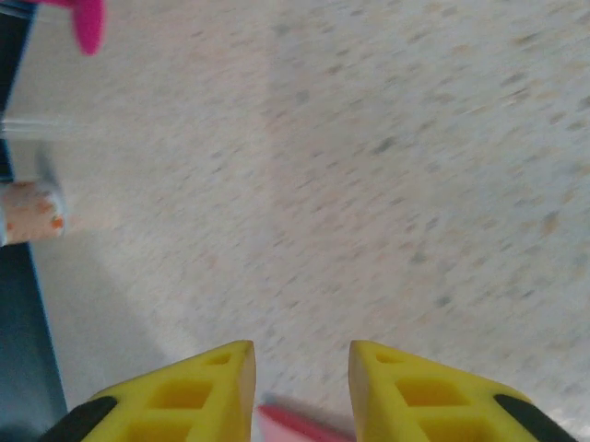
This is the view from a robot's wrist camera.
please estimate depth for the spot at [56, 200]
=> about 17.4 in
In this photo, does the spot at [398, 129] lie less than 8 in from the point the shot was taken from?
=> yes
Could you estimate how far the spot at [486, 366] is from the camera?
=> about 4.9 in
